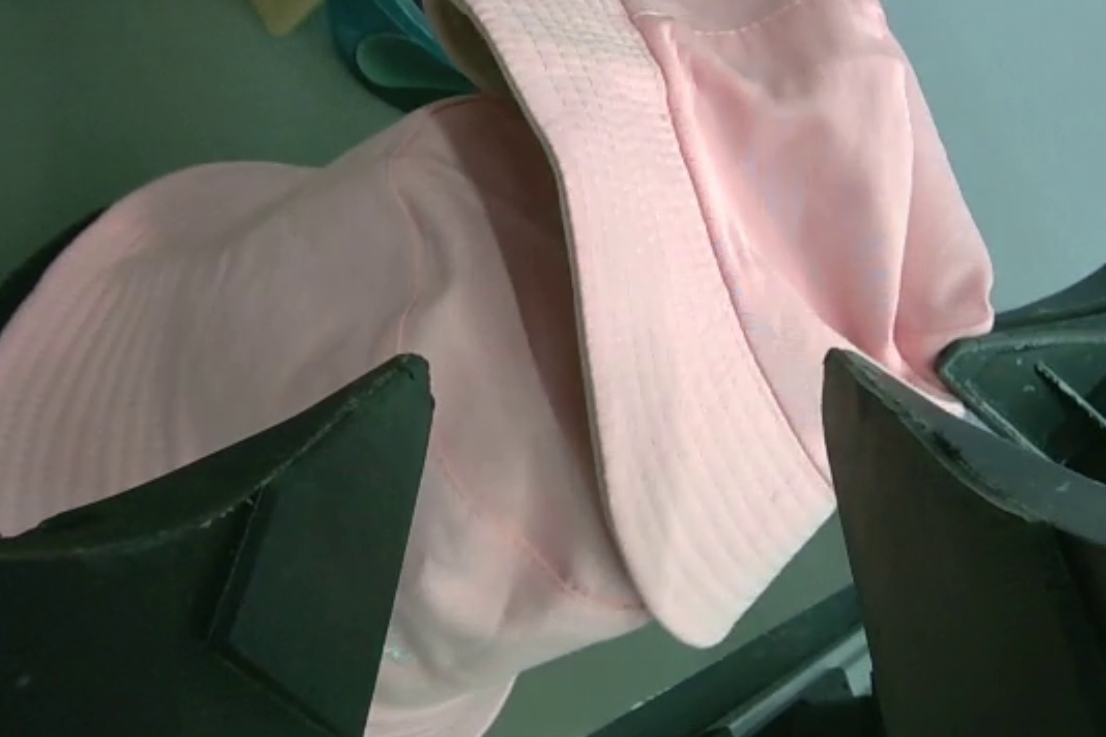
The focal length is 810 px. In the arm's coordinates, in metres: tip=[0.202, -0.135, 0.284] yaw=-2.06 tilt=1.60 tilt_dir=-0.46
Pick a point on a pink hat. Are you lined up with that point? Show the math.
Pink hat: at (628, 253)
Going straight down, the gripper lands at: (47, 657)
Error right in the image ≈ 0.012 m
Error up in the image ≈ 0.044 m
Image right, in the arm's axes = (cos(yaw), sin(yaw)) = (cos(-2.06), sin(-2.06)) = (-0.470, -0.883)
Image up, in the arm's axes = (-sin(yaw), cos(yaw)) = (0.883, -0.470)
Move = error right × image right + error up × image up = 0.012 × (-0.470, -0.883) + 0.044 × (0.883, -0.470) = (0.033, -0.031) m
Target = tip + move = (0.202, -0.135) + (0.033, -0.031) = (0.235, -0.166) m
Length of the move = √(0.033² + (-0.031)²) = 0.045 m
Lined up (within 0.02 m)? 0.045 ≥ 0.02, so no
